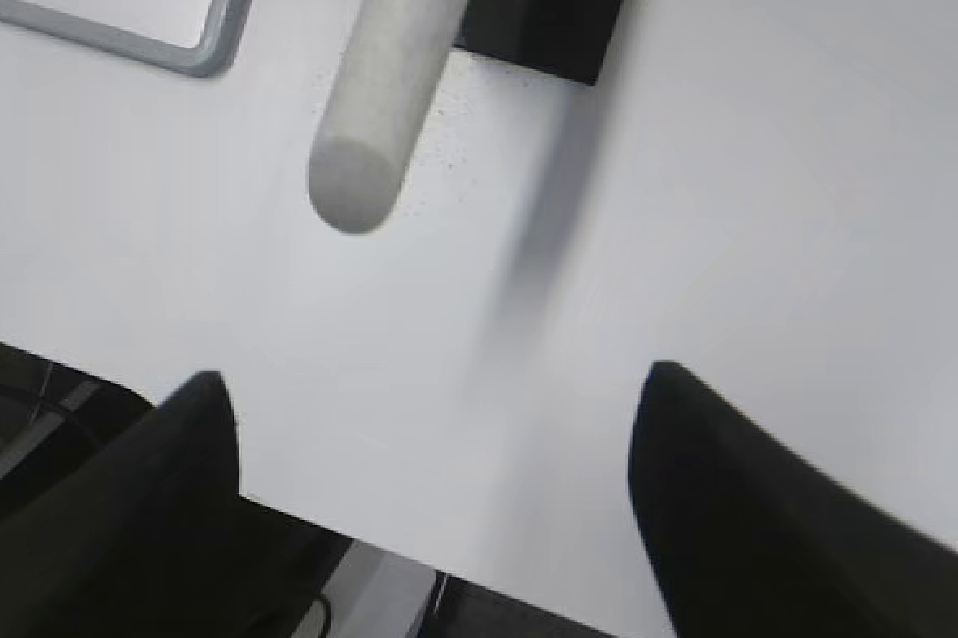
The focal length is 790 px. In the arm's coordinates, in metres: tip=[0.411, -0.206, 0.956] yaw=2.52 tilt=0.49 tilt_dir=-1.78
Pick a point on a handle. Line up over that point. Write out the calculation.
Handle: at (414, 5)
Where the gripper would land: (525, 344)
Error right in the picture ≈ -0.008 m
Error up in the picture ≈ 0.073 m
Picture right, in the arm's axes = (cos(yaw), sin(yaw)) = (cos(2.52), sin(2.52)) = (-0.813, 0.582)
Picture up, in the arm's axes = (-sin(yaw), cos(yaw)) = (-0.582, -0.813)
Move = error right * picture right + error up * picture up = -0.008 * (-0.813, 0.582) + 0.073 * (-0.582, -0.813) = (-0.036, -0.064) m
Goal = tip + move = (0.411, -0.206) + (-0.036, -0.064) = (0.375, -0.270) m
Length of the move = sqrt((-0.036)^2 + (-0.064)^2) = 0.073 m
Lined up before moving (within 0.02 m)? 0.073 >= 0.02, so no
